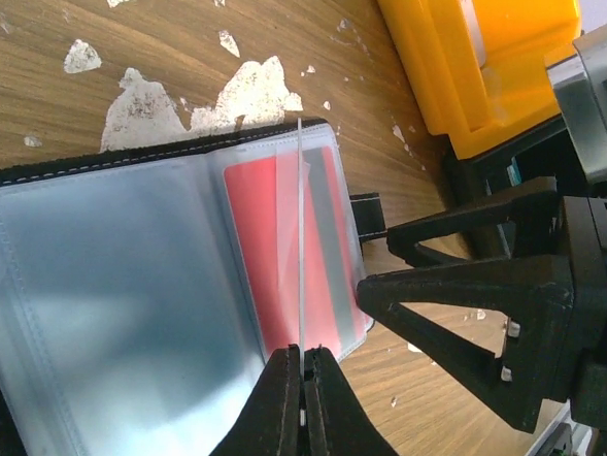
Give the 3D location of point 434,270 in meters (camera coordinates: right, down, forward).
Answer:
(0.050, 0.016, 0.155)

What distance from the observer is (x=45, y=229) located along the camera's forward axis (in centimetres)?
9.6

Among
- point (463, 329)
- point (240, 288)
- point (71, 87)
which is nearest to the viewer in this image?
point (71, 87)

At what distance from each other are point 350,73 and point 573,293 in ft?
0.483

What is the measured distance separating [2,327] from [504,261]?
0.147 meters

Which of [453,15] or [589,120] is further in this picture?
[453,15]

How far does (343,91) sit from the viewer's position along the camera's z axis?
206 mm

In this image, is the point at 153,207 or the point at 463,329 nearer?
the point at 153,207

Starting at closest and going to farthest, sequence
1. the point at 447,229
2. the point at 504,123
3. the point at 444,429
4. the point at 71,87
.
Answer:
the point at 71,87 → the point at 447,229 → the point at 504,123 → the point at 444,429

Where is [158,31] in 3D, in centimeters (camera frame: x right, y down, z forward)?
(-4.7, -6.4, 13.0)

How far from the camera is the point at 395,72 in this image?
24.7 cm

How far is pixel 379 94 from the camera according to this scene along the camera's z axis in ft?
0.759

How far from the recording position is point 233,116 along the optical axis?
151 mm

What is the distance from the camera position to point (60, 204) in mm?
98

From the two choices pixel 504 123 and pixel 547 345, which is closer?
pixel 547 345

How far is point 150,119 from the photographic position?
12.7 centimetres

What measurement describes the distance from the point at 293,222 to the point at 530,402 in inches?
4.10

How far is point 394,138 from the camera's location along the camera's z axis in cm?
24.0

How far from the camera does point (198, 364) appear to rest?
11.8 centimetres

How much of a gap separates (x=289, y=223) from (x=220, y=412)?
66mm

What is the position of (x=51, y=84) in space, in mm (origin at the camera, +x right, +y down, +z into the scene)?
(-67, -38, 106)

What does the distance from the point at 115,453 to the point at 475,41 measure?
0.345 m

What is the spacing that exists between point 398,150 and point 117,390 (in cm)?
19.5
